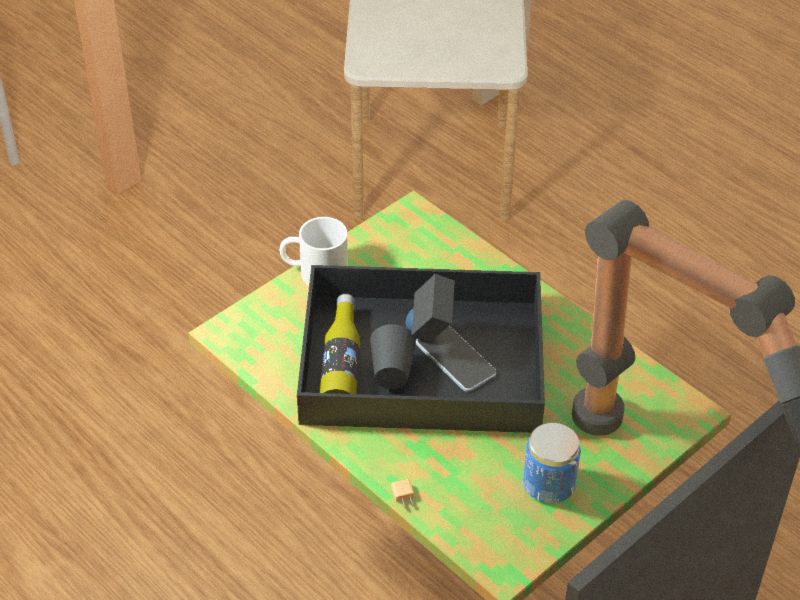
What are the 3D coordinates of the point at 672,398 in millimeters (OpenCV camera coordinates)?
(457, 165, 2568)

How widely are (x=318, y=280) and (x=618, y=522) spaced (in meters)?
1.01

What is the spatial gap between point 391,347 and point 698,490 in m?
0.59

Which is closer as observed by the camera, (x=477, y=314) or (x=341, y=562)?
(x=477, y=314)

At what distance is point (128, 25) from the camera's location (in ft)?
14.94

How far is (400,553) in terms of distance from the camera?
3.25 meters

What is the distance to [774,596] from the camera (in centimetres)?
317.8

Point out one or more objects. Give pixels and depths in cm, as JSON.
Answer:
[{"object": "plug", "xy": [403, 491], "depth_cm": 241.1}, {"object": "bottle", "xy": [341, 351], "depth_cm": 255.3}]

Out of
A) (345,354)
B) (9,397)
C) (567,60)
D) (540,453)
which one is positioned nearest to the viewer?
(540,453)

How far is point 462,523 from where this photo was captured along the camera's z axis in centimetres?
238.7

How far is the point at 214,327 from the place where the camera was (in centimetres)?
267.5

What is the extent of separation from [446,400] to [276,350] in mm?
344

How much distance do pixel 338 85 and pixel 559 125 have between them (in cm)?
64.1

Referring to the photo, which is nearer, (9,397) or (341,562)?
(341,562)

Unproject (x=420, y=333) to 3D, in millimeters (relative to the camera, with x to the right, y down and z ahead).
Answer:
(34, 56, 2566)

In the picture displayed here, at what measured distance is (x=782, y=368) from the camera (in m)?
2.18

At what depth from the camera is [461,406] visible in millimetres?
2474

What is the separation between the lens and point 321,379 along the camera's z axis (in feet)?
8.32
